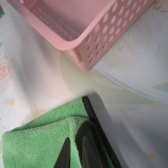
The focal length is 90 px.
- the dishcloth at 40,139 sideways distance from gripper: 4.9 centimeters left.
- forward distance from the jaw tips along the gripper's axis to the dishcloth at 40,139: 2.7 centimeters.
